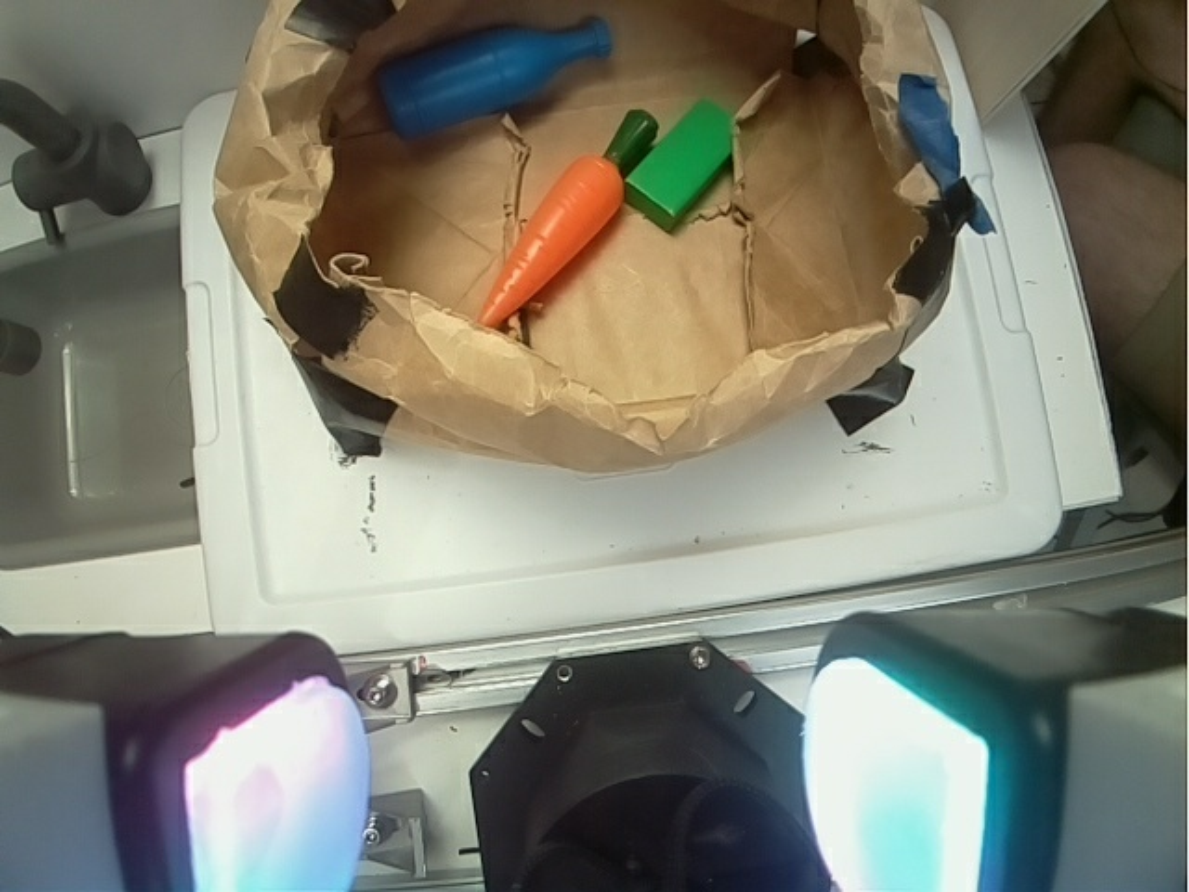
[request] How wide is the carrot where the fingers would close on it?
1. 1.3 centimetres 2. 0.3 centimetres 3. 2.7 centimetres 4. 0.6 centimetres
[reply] 3. 2.7 centimetres
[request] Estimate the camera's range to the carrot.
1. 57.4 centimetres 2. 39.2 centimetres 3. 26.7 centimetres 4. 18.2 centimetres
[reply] 3. 26.7 centimetres
